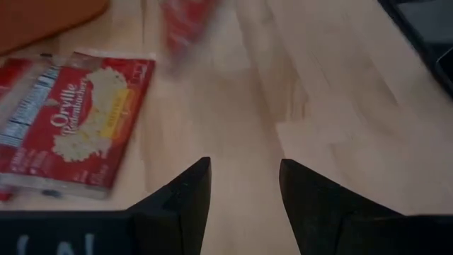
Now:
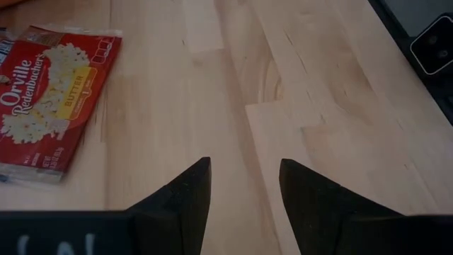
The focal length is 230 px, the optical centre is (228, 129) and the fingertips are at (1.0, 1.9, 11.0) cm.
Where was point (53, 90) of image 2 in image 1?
[96, 111]
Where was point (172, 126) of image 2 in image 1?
[206, 143]
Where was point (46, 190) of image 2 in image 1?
[92, 205]
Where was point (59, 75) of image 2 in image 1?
[101, 97]
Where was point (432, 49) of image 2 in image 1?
out of view
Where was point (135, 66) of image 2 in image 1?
[168, 87]
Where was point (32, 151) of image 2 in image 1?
[80, 168]
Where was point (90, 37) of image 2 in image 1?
[127, 60]
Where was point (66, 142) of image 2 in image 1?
[109, 160]
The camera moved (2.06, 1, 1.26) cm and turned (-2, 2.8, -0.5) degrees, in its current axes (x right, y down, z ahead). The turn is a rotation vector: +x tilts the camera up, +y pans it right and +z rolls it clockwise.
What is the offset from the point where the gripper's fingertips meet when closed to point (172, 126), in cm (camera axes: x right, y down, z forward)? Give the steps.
Same point in image 1: (206, 143)
Lens distortion: small
Without the rotation = (206, 143) rotated by (2, -2.8, 0.5) degrees = (195, 135)
Shift in x = 195 - 172 = 23 px
Pixels from centre = 195 - 228 = -33 px
Depth = (focal length * move right - pixels from centre * move ahead) / shift = (230 * 2.06 - (-33) * 1.26) / 23 = (473.8 - (-41.58)) / 23 = 515.38 / 23 = 22.4 cm
Right of the camera = (x - centre x) * depth / focal length = (172 - 228) * 22.4 / 230 = -5.5 cm
Down from the camera = (y - centre y) * depth / focal length = (126 - 129) * 22.4 / 230 = -0.3 cm
Offset = (right, down, depth) - fingertips = (-5.5, -0.3, 22.4) - (1.0, 1.9, 11.0) = (-6.5, -2.2, 11.4) cm
Between the fingers? no
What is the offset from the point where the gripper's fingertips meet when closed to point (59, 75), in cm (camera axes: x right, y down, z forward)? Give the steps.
Same point in image 1: (101, 97)
Lens distortion: small, but the point shifts too little to triangulate reliably
Depth ~ 23.7 cm
Right of the camera ~ -17.7 cm
Down from the camera ~ -5.7 cm
Offset = (right, down, depth) - fingertips = (-17.7, -5.7, 23.7) - (1.0, 1.9, 11.0) = (-18.7, -7.6, 12.7) cm
Between the fingers? no
